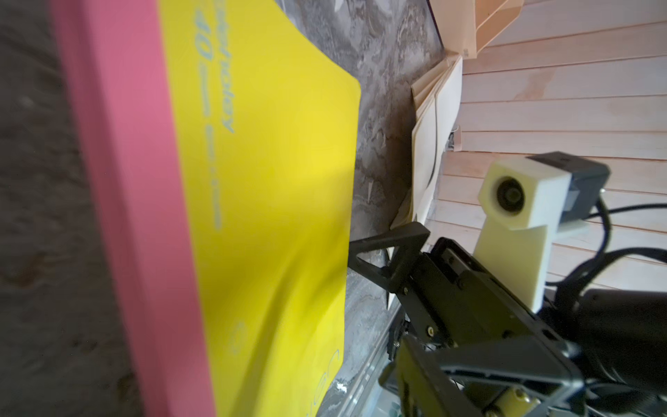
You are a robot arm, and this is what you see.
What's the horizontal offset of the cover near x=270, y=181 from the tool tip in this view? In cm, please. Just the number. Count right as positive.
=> -2.3
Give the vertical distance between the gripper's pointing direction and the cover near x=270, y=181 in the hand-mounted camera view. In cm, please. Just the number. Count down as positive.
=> -5.6
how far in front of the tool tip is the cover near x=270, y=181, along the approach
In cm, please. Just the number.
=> 2.8
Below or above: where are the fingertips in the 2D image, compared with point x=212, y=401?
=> above
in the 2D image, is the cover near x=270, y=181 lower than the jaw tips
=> no
